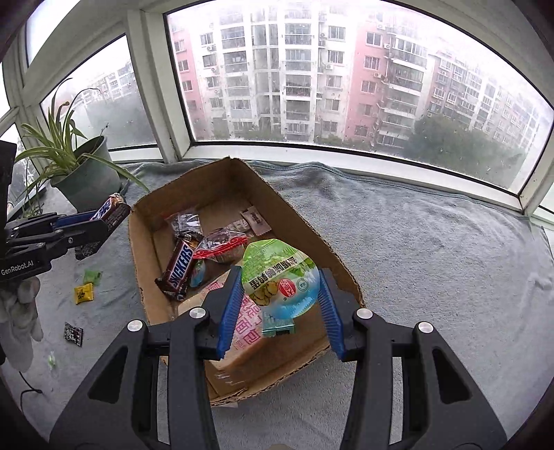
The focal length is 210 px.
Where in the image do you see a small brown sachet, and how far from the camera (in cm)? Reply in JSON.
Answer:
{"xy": [255, 219], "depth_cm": 28.2}

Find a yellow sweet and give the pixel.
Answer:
(84, 293)

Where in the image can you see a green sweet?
[92, 276]

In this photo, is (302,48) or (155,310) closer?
(155,310)

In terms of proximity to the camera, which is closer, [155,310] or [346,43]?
[155,310]

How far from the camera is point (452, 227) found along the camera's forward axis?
26.9 cm

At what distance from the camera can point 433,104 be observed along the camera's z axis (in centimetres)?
24.8

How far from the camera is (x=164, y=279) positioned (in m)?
0.21

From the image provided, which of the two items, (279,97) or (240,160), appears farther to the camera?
(279,97)

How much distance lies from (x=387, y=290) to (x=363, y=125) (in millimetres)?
264

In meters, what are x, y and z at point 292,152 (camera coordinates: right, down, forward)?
(0.025, -0.118, 0.369)

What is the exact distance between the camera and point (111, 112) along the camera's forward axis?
35.2 cm

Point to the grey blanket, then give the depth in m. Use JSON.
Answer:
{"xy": [415, 242], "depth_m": 0.257}

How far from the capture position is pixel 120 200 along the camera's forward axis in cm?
15.5

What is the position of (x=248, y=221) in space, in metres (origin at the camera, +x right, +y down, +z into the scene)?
(-0.039, 0.003, 0.282)

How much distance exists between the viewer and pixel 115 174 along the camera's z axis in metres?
0.34

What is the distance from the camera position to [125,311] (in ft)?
0.67

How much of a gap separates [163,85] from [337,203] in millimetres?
353

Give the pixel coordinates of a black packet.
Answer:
(73, 332)

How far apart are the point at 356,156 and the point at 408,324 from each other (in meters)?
0.29

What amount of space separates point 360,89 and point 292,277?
1.023 ft

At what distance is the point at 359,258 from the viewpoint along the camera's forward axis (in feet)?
0.82

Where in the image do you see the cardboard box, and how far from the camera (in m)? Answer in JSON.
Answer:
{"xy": [283, 217], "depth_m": 0.240}
